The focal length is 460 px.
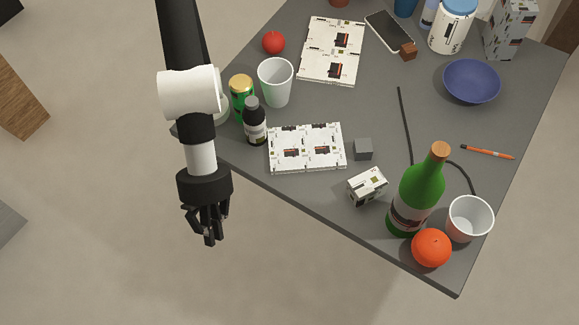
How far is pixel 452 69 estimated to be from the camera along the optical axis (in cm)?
116.0

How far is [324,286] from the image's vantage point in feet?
5.589

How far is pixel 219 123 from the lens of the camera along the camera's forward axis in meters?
1.109

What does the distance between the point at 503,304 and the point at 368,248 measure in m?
0.965

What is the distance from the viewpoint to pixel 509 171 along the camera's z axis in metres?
1.044

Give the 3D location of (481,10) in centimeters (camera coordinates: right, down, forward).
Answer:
(72.6, -57.7, 175.1)

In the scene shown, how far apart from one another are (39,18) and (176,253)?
1.553 metres

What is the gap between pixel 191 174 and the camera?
0.691 metres

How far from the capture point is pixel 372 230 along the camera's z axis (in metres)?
0.979

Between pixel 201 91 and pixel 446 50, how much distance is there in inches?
31.29

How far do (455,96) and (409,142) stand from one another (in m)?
0.158

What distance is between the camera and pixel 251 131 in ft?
3.383

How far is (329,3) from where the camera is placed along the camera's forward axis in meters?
1.317

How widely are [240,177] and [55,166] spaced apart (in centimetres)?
79.9

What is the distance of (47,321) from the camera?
1.656 meters

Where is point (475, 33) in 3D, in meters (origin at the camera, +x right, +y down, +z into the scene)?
(0.503, -0.349, 1.254)

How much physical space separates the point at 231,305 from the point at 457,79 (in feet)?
3.576

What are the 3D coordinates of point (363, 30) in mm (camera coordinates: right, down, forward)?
(199, -358, 1250)
